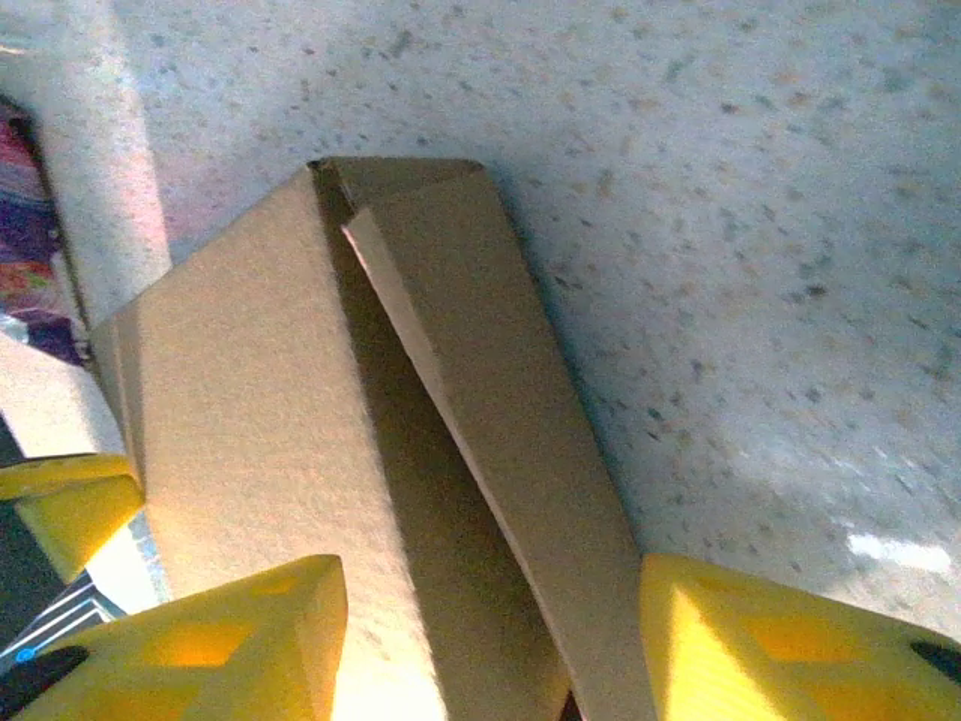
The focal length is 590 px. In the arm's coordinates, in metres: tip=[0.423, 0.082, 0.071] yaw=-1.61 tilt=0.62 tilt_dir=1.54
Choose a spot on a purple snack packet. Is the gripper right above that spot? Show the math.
Purple snack packet: at (23, 226)
Going straight down, the gripper lands at: (639, 421)
Error right in the picture ≈ -0.322 m
Error up in the picture ≈ 0.007 m
Picture right, in the arm's axes = (cos(yaw), sin(yaw)) = (cos(-1.61), sin(-1.61)) = (-0.039, -0.999)
Picture up, in the arm's axes = (-sin(yaw), cos(yaw)) = (0.999, -0.039)
Move = error right * picture right + error up * picture up = -0.322 * (-0.039, -0.999) + 0.007 * (0.999, -0.039) = (0.020, 0.321) m
New position = tip + move = (0.423, 0.082) + (0.020, 0.321) = (0.443, 0.403) m
Distance to move = sqrt(0.020^2 + 0.321^2) = 0.322 m
Lined up (within 0.02 m)? 0.322 >= 0.02, so no
